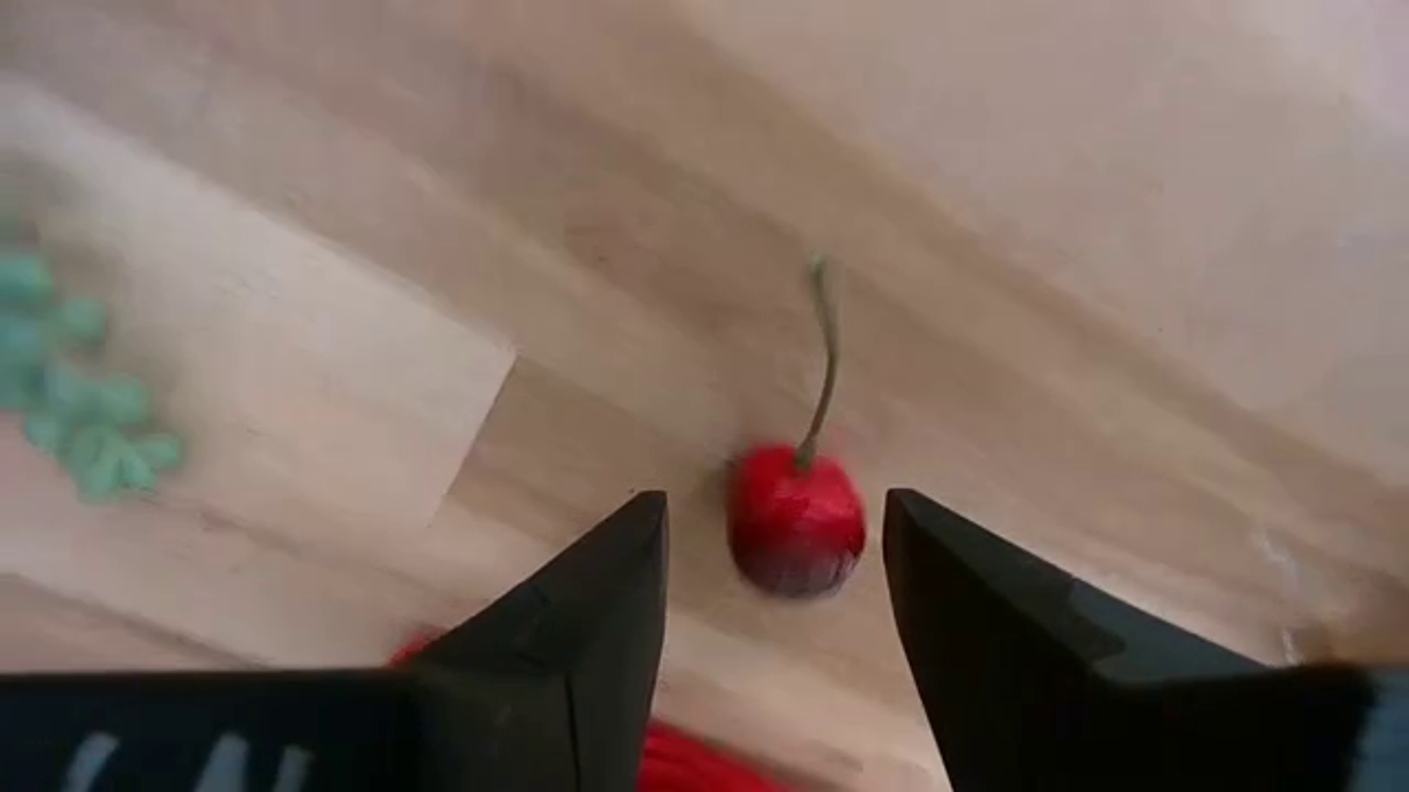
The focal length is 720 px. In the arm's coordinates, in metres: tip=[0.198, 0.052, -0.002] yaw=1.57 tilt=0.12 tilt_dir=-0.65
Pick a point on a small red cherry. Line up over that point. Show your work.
Small red cherry: pixel (798, 524)
Where the gripper would land: (789, 519)
Gap right in the picture ≈ 0.001 m
Gap up in the picture ≈ 0.002 m
Picture right, in the arm's axes = (cos(yaw), sin(yaw)) = (cos(1.57), sin(1.57)) = (0.001, 1.000)
Picture up, in the arm's axes = (-sin(yaw), cos(yaw)) = (-1.000, 0.001)
Move = gap right × picture right + gap up × picture up = 0.001 × (0.001, 1.000) + 0.002 × (-1.000, 0.001) = (-0.002, 0.001) m
New position = tip + move = (0.198, 0.052) + (-0.002, 0.001) = (0.196, 0.053) m
Length of the move = √((-0.002)² + 0.001²) = 0.002 m
Lined up before moving (within 0.02 m)? 0.002 < 0.02, so yes
